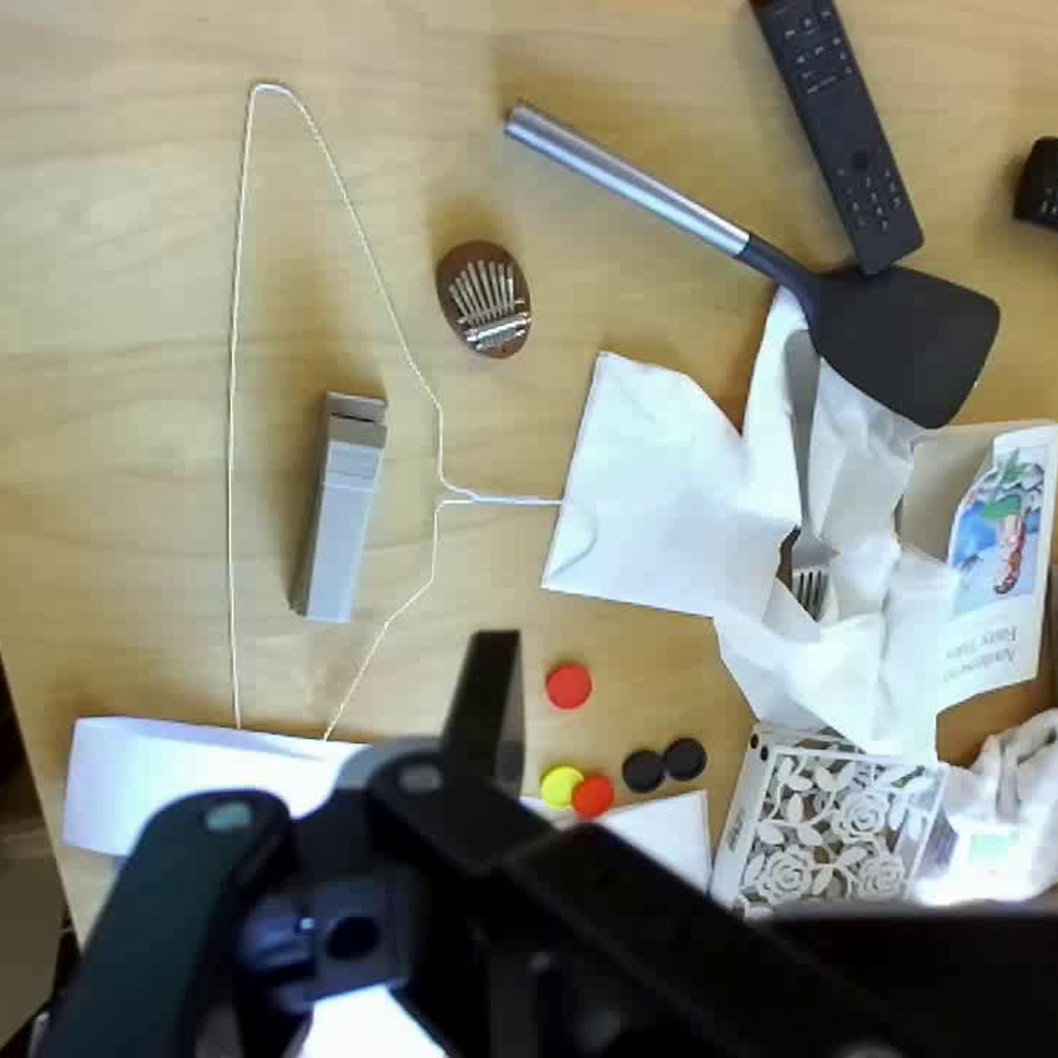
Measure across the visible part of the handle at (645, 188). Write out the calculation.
Real span ≈ 15.9 cm
Opposite edges: (508, 115), (747, 243)
Span in the image = sqrt((747 - 508)^2 + (243 - 115)^2) = 271 px
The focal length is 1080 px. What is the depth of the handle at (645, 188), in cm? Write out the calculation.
Distance from the camera = focal length * real span / span in the image = 1080 * 15.9 / 271 = 63.4 cm
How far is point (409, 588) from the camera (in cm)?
69.1
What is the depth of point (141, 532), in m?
0.638
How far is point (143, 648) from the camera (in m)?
0.659
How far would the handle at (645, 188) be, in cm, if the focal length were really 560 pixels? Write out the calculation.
Distance from the camera = focal length * real span / span in the image = 560 * 15.9 / 271 = 32.9 cm
